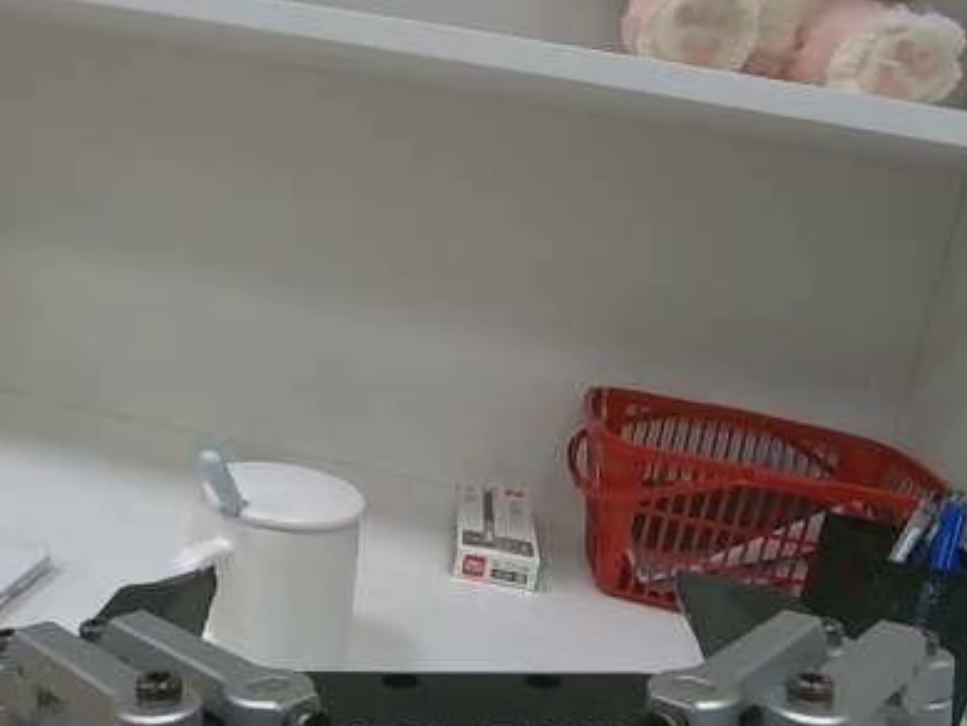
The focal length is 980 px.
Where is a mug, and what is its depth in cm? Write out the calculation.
Location: (277, 545)
Opposite edges: (184, 549), (353, 577)
Size in pixels = √((353 − 184)² + (577 − 549)²) = 171 px
Real size ≈ 8.7 cm
Distance from the camera = focal length × real size ÷ size in pixels = 980 × 8.7 ÷ 171 = 49.9 cm
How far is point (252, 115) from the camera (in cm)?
81.1
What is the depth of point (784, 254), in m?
0.77
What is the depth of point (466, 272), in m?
0.81
